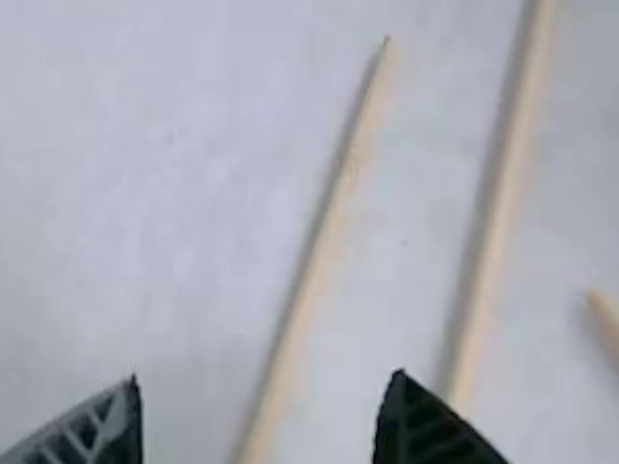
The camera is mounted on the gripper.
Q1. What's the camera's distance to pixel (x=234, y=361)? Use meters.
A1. 0.198

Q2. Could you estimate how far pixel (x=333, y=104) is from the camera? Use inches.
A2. 8.8

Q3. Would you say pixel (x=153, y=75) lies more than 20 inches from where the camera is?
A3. no

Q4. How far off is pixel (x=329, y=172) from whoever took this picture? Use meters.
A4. 0.216

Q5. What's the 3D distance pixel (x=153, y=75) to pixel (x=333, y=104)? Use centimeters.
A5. 4.9

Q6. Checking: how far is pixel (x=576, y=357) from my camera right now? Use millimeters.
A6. 188

